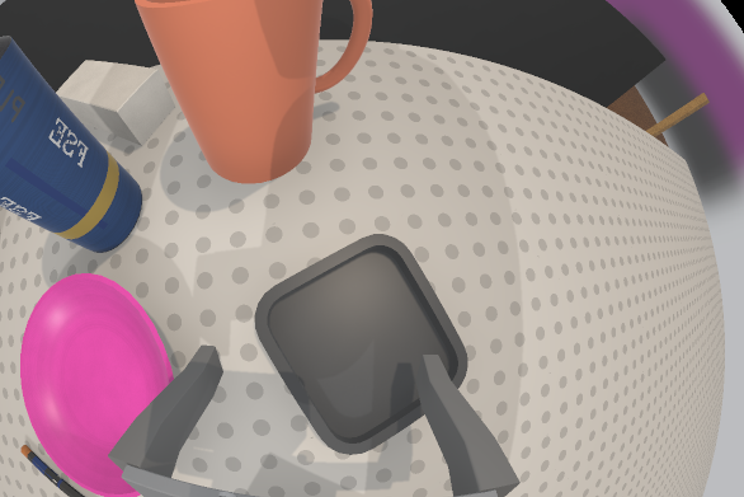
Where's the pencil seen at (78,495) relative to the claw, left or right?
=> left
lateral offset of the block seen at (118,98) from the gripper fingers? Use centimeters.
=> left 12.5
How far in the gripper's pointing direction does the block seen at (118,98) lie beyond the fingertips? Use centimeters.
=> 6.3
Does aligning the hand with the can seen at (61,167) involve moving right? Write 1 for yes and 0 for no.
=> 0
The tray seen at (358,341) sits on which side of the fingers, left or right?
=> right
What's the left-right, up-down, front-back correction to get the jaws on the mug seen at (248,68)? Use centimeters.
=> left 2.1, up 12.3 and forward 1.1
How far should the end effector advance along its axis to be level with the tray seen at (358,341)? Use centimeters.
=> 2.1
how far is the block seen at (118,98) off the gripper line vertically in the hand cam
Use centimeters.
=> up 13.8
